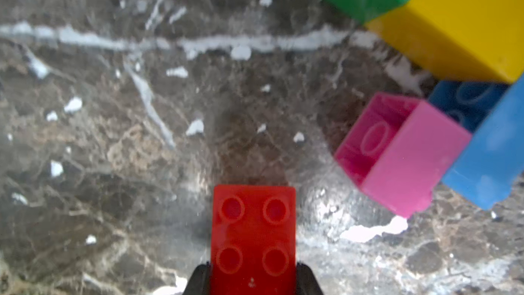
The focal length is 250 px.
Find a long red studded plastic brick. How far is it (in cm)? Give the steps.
Location: (252, 285)
Edges: (212, 266), (295, 267)
Apparent size = sqrt((295 - 212)^2 + (267 - 266)^2) = 83 px
Physical size ≈ 2.7 cm
Depth = focal length * physical size / apparent size = 250 * 2.7 / 83 = 8.1 cm
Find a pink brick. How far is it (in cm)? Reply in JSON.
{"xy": [401, 145], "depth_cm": 7.8}
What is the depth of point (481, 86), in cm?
8.4
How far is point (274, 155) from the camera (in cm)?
11.1
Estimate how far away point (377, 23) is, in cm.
9.1
